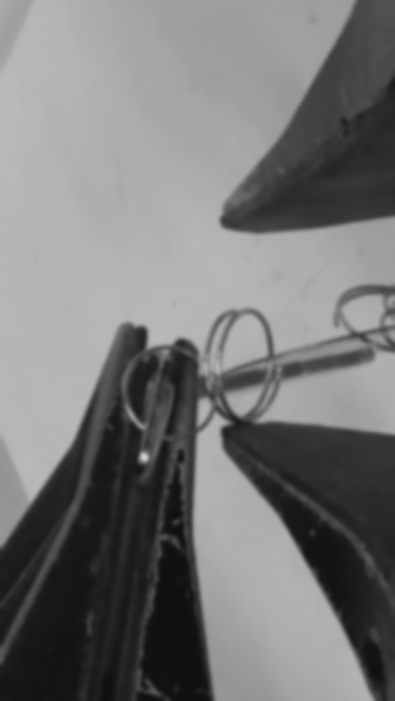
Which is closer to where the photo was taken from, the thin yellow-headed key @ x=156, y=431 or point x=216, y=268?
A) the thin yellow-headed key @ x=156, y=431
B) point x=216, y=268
A
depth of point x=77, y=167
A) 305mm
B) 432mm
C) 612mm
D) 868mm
C
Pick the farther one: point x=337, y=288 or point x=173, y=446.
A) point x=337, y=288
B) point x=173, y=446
A
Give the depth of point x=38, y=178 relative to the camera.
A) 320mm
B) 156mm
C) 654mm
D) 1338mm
C
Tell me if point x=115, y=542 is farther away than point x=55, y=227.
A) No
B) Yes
A
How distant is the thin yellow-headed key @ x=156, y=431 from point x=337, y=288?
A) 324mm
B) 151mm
A
